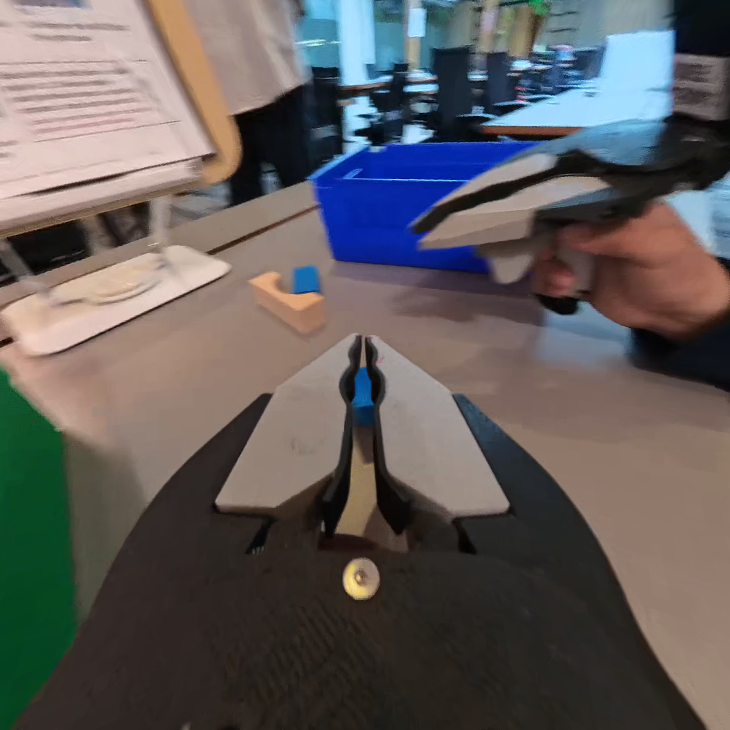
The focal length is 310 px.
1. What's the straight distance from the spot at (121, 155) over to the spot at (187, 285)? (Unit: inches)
Best guess: 5.6 inches.
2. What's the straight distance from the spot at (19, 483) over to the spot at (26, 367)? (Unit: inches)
Best guess: 8.3 inches.
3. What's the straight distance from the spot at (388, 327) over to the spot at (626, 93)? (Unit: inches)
Best guess: 123.6 inches.
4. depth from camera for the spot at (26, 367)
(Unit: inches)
The camera is 11.6 inches from the spot at (26, 367).
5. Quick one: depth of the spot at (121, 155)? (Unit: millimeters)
About 276 millimeters.
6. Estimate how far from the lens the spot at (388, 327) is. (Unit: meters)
0.306 meters.
